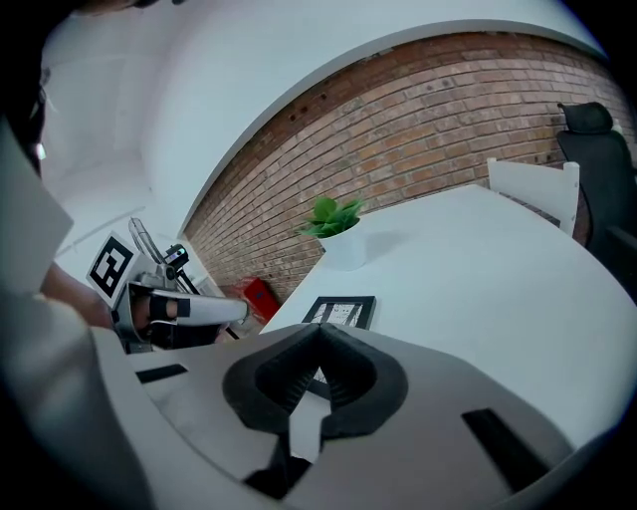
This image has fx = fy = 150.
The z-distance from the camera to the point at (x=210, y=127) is 27.4 in.
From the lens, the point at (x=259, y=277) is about 59.6 in away.
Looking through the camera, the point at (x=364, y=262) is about 13.5 in away.
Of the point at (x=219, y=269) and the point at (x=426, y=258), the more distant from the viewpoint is the point at (x=219, y=269).
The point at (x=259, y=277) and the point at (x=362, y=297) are 58.1 in apart.
